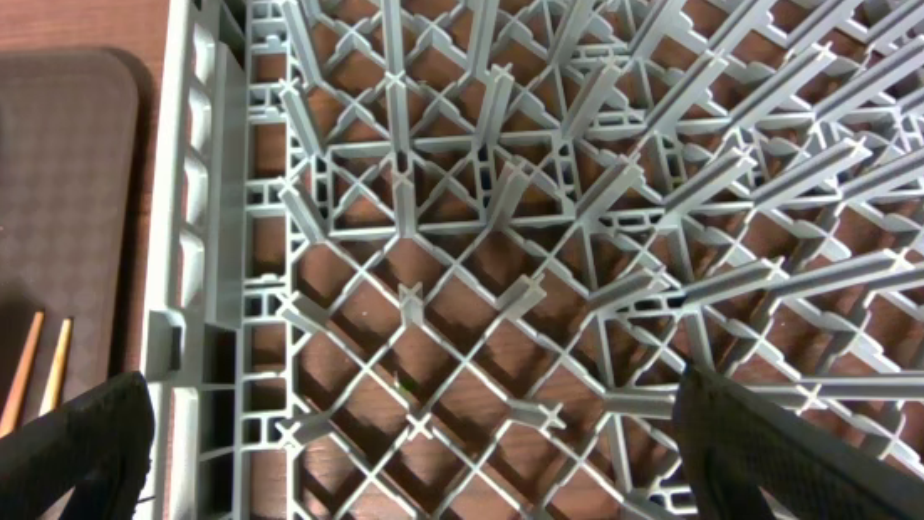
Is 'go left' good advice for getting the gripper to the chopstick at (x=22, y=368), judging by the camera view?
yes
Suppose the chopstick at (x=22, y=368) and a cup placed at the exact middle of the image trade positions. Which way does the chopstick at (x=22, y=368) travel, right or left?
right
